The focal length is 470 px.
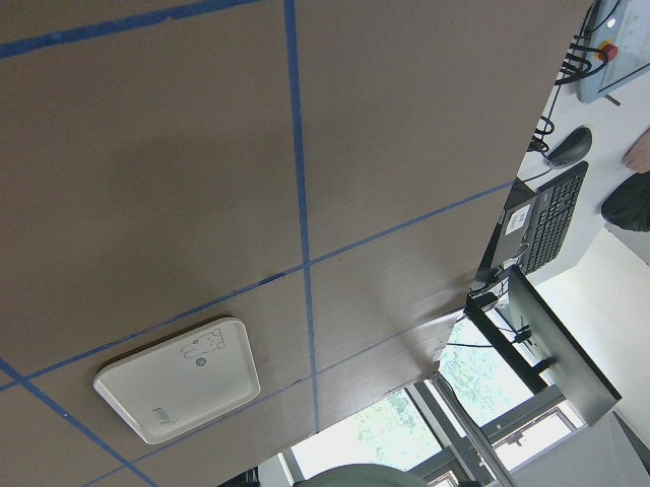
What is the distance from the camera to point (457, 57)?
1.789ft

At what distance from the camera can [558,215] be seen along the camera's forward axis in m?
1.249

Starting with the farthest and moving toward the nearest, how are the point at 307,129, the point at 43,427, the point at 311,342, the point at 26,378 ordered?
1. the point at 311,342
2. the point at 43,427
3. the point at 26,378
4. the point at 307,129

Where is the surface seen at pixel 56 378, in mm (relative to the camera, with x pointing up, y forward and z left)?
(-178, 626, 358)

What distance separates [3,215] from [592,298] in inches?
106.22

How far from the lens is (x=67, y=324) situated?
1.843 ft

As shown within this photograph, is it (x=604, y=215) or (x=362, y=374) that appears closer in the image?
(x=362, y=374)

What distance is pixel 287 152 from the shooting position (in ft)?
1.740

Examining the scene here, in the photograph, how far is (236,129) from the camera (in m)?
0.476

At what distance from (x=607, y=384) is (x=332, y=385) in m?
0.566

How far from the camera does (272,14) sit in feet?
1.341

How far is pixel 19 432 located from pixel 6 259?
1.177 ft

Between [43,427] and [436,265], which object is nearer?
[43,427]

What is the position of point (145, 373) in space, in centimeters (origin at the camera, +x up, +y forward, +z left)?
(-19.3, 70.8, 26.9)

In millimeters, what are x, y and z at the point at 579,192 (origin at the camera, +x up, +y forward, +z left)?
(137, 1209, -653)

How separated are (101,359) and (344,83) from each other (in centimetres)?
48.3

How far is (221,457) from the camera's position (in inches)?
43.89

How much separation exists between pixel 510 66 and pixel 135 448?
89.0 cm

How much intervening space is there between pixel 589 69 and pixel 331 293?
54.7cm

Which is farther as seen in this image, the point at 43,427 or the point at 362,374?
the point at 362,374

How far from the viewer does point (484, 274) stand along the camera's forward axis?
1.192 metres

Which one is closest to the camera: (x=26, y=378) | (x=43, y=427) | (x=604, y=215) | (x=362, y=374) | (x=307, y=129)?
(x=307, y=129)

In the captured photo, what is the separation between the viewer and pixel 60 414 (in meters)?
0.688
